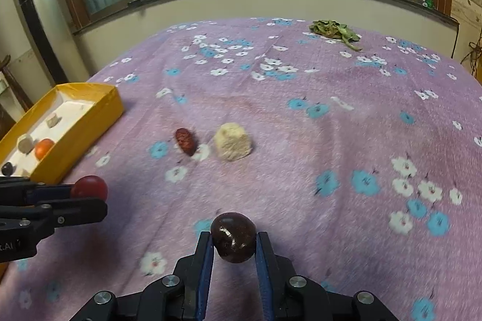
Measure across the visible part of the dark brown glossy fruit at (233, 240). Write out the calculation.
Actual size ≈ 2.7 cm
Opposite edges: (233, 212), (233, 263)
Apparent size = 263 - 212 = 51 px
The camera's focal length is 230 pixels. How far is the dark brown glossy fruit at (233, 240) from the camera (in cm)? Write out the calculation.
Distance from the camera = focal length × actual size / apparent size = 230 × 2.7 / 51 = 12.2 cm
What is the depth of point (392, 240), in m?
0.12
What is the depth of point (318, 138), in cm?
18.7
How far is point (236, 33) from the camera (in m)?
0.42
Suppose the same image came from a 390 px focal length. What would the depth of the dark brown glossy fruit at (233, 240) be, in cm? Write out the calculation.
Distance from the camera = focal length × actual size / apparent size = 390 × 2.7 / 51 = 20.6 cm
